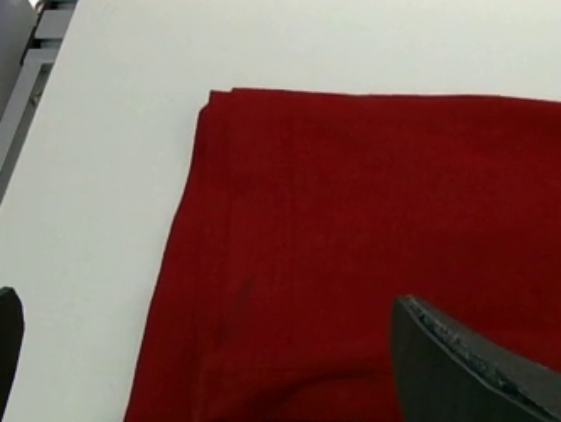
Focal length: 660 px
Tell me by how much pixel (63, 200) is farther from the camera than pixel (408, 358).

approximately 14.2 cm

From the camera's point of view, is pixel (194, 399) more than 50 cm away?

no

How much distance separates the camera from pixel (475, 400)?

approximately 10.0 cm

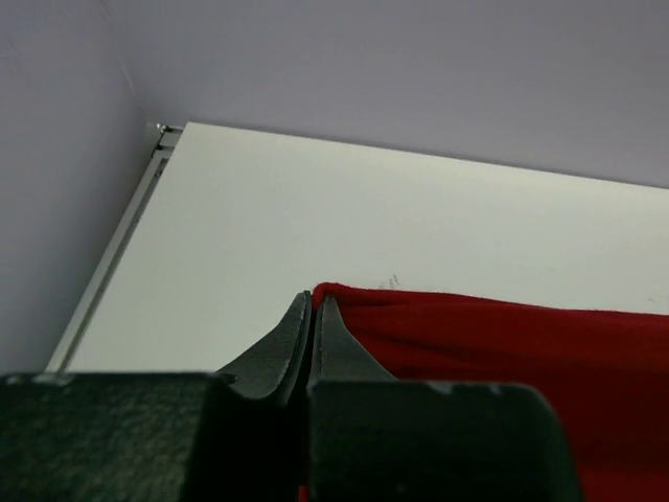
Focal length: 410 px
From the camera's point of view, is pixel (446, 29) more than 66 cm away?

no

How much distance separates the camera from pixel (575, 284)?

approximately 37.2 cm

